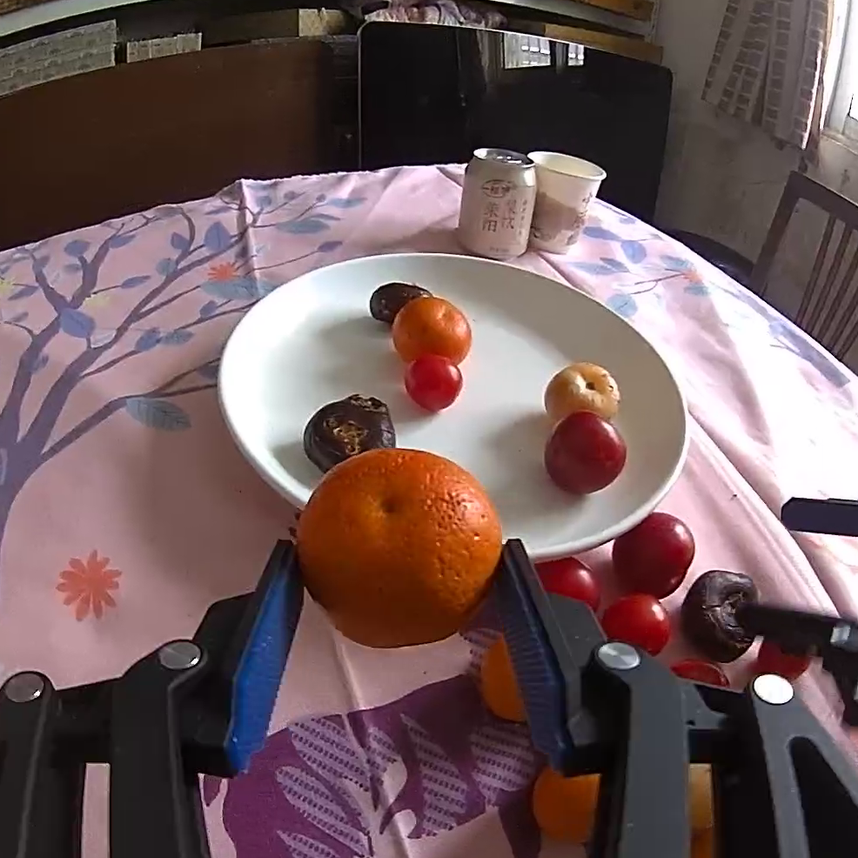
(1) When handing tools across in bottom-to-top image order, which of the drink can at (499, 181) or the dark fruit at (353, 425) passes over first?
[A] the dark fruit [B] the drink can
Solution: [A]
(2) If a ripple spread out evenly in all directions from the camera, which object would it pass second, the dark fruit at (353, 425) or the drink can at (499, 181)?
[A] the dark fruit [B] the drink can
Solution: [B]
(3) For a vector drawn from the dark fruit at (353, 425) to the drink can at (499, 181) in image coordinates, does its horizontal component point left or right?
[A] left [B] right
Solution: [B]
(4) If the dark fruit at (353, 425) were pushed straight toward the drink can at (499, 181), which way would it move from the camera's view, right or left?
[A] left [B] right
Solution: [B]
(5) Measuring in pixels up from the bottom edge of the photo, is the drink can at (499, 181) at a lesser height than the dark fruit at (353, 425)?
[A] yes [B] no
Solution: [B]
